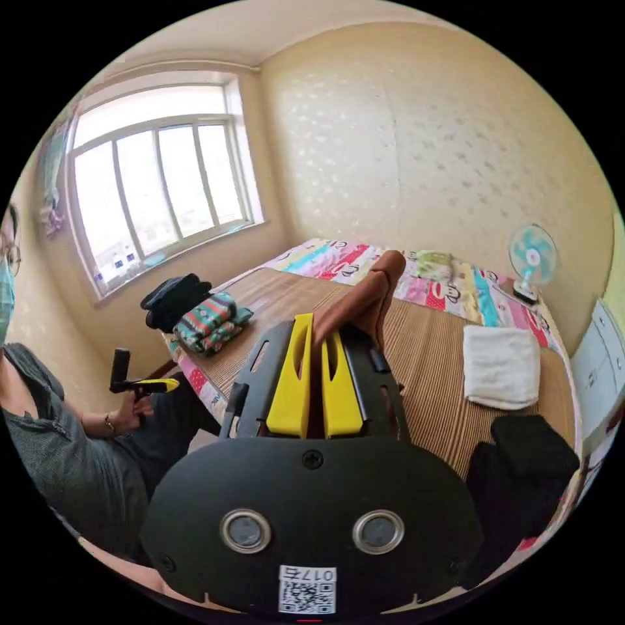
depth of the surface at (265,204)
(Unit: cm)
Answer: Approximately 166.7 cm.
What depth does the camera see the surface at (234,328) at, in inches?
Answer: Approximately 26.5 in.
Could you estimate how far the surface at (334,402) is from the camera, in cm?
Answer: Approximately 6.7 cm.
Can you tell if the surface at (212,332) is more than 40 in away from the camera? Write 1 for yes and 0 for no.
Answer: 0
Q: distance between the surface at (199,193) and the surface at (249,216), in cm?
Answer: Approximately 59.5 cm.
